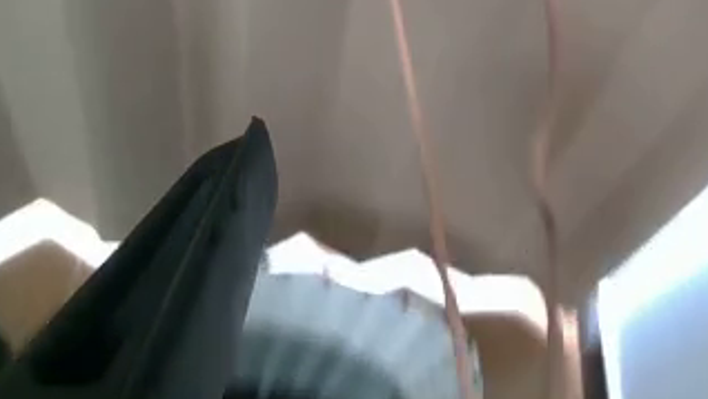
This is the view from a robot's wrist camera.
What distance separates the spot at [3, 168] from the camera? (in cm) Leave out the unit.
98.5
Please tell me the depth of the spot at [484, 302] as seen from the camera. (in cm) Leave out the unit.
117.9
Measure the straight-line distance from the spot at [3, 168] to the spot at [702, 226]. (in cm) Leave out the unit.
88.3
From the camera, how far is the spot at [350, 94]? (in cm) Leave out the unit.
85.7
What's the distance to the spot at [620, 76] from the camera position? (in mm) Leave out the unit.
814
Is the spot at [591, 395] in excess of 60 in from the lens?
no
